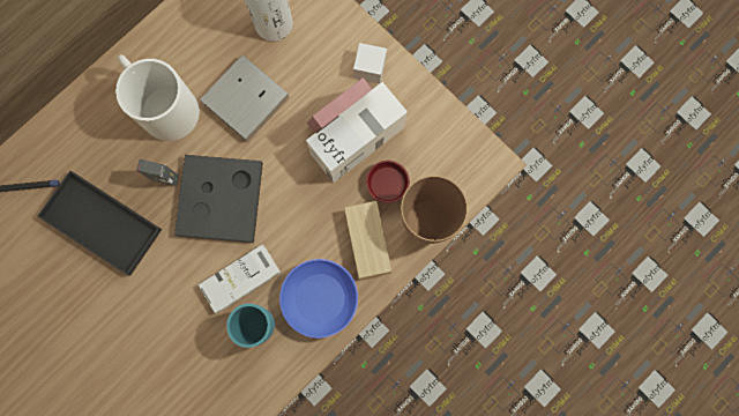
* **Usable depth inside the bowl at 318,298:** 21 mm
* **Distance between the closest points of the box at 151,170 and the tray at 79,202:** 46 mm
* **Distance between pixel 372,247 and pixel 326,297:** 89 mm
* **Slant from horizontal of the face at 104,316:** 0°
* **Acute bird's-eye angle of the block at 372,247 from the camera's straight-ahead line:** 13°
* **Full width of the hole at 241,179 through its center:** 26 mm
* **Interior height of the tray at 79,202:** 11 mm
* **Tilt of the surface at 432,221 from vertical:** 90°
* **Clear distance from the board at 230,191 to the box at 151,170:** 8 mm
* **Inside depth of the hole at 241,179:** 10 mm
